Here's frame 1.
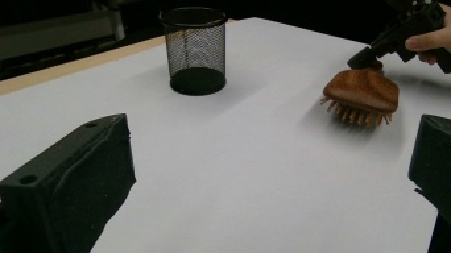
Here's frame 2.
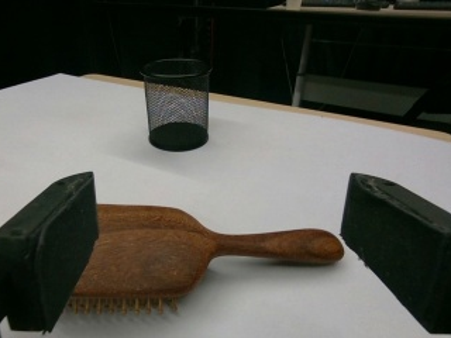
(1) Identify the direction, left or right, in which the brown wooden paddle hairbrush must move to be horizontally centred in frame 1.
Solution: left
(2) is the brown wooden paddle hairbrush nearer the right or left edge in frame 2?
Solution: left
